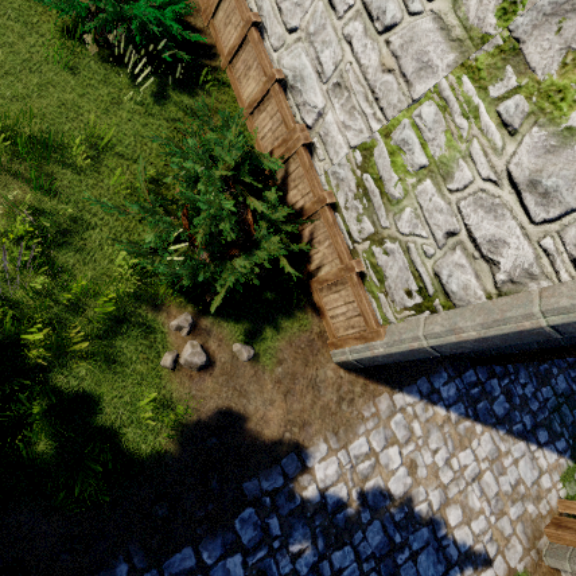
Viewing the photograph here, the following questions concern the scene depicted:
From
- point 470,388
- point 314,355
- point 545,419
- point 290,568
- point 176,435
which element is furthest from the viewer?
point 545,419

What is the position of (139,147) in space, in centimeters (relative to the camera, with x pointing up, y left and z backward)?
(202, 213, -580)

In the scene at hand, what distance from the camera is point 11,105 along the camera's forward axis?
500 centimetres

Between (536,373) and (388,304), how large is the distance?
5.05m

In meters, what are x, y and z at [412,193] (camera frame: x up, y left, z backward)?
(1.12, -1.42, -5.02)

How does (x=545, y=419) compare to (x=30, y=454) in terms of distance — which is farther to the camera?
(x=545, y=419)

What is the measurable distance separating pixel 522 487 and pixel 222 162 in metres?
7.35

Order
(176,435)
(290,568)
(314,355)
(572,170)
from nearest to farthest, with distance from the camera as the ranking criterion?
(572,170)
(176,435)
(290,568)
(314,355)

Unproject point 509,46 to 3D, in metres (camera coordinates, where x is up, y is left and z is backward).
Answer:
(2.17, -1.97, -3.81)

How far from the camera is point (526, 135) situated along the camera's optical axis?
3932 mm

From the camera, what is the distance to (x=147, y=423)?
5050 millimetres

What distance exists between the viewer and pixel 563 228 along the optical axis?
3.96 m

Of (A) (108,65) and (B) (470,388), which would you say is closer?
(A) (108,65)

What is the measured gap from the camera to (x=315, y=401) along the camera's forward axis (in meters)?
6.31

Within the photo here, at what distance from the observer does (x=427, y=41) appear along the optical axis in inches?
172

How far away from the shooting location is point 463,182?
14.8ft

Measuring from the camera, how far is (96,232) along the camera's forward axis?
17.1ft

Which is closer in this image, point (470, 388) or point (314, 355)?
point (314, 355)

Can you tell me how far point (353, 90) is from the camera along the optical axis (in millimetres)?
5280

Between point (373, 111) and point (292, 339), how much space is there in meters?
3.29

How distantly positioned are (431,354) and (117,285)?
3.86 meters

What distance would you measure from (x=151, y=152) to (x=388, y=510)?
237 inches

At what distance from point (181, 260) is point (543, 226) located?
3.72m
